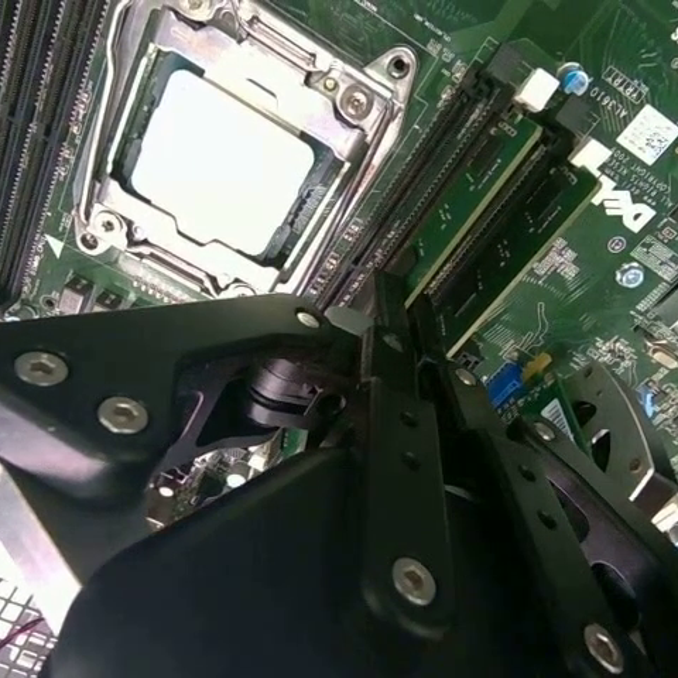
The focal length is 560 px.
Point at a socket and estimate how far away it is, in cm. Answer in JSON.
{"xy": [223, 157], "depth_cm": 15.3}
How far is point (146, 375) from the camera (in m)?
0.079
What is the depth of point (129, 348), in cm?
8.2
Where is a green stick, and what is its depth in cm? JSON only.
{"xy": [473, 192], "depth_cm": 14.8}
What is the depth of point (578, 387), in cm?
16.2
